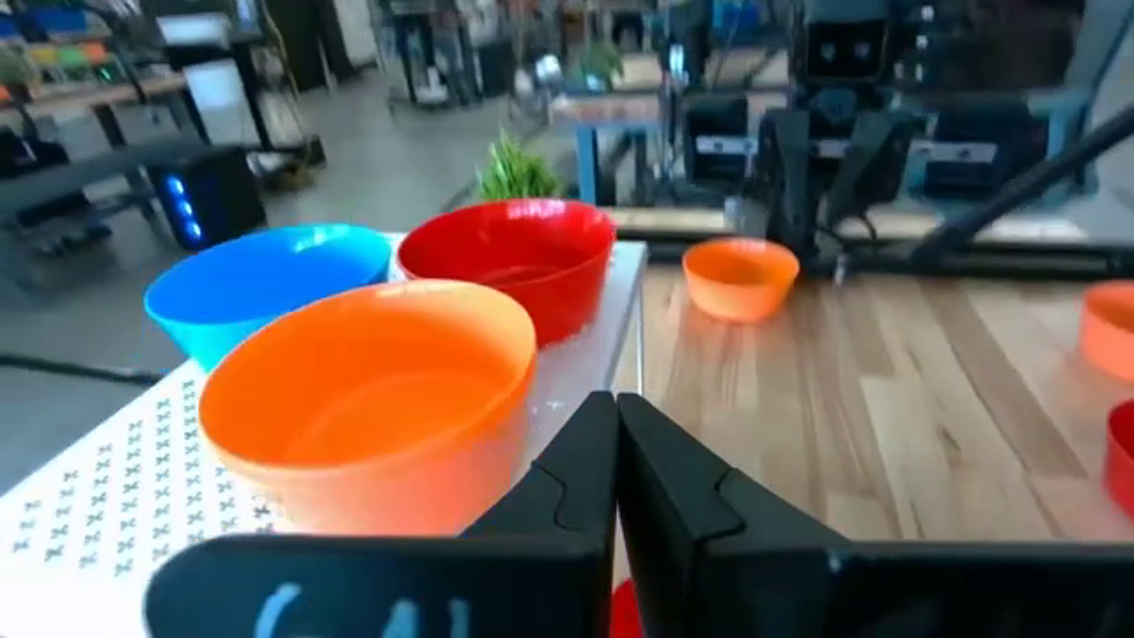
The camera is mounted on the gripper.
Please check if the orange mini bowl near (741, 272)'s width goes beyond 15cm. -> no
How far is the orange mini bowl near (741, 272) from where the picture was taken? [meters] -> 0.639m
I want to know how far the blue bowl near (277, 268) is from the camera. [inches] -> 13.3in
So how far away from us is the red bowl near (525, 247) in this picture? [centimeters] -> 36.7cm
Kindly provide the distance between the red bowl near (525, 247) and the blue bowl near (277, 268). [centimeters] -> 14.8cm
